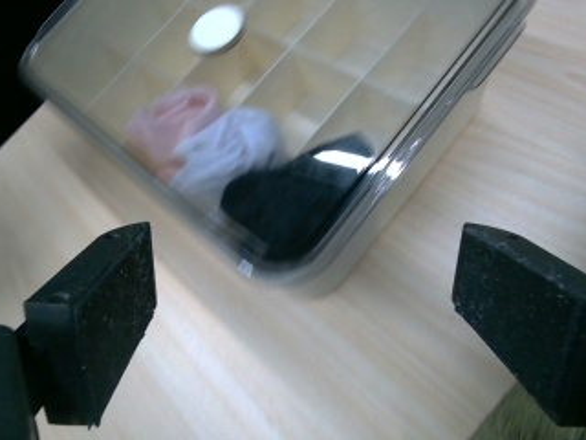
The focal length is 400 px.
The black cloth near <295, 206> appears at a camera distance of 18.7 cm.
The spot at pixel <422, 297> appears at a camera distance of 23.3 cm.
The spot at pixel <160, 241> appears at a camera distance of 29.2 cm.
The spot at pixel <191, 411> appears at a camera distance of 24.0 cm.
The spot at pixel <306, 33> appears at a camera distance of 26.5 cm.
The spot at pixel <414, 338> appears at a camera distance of 22.6 cm.
